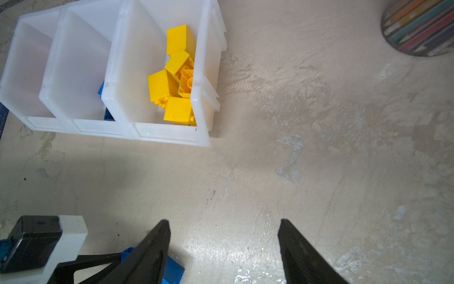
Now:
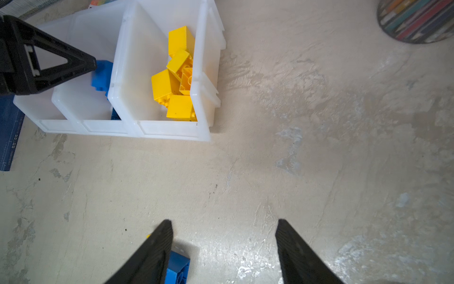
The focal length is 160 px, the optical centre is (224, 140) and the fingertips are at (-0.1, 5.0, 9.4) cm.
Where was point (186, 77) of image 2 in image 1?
[185, 79]
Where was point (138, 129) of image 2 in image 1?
[134, 131]
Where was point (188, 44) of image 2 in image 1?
[188, 44]
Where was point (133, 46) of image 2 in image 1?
[129, 44]
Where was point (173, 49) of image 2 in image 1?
[172, 49]
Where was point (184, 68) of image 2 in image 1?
[183, 69]
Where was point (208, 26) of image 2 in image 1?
[210, 28]
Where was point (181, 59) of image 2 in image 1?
[181, 60]
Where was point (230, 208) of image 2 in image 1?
[228, 215]
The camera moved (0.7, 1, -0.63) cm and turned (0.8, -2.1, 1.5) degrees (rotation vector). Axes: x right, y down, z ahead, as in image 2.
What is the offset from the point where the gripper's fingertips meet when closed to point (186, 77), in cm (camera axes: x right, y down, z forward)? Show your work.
In image 1: (185, 79)
Lens distortion: small
Corrected for the turn = (185, 79) rotated by (-0.8, 2.1, -1.5) degrees = (190, 83)
Shift in y = 83 - 77 = 6 px, too small to triangulate
Depth ≈ 22.0 cm
Right of the camera ≈ -5.3 cm
Down from the camera ≈ -8.0 cm
Offset = (right, down, depth) - fingertips = (-5.3, -8.0, 22.0) - (-0.1, 5.0, 9.4) = (-5.2, -13.0, 12.6) cm
Between the fingers? no
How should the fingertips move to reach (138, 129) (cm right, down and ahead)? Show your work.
In image 1: (134, 131)
Lens distortion: small
Corrected for the turn = (134, 131) rotated by (-0.8, 2.1, -1.5) degrees = (141, 136)
Shift in y = 136 - 129 = 7 px, too small to triangulate
Depth ≈ 23.1 cm
Right of the camera = (x - centre x) × depth / focal length = (138 - 224) × 23.1 / 160 = -12.4 cm
Down from the camera = (y - centre y) × depth / focal length = (129 - 140) × 23.1 / 160 = -1.6 cm
Offset = (right, down, depth) - fingertips = (-12.4, -1.6, 23.1) - (-0.1, 5.0, 9.4) = (-12.3, -6.6, 13.7) cm
Between the fingers? no
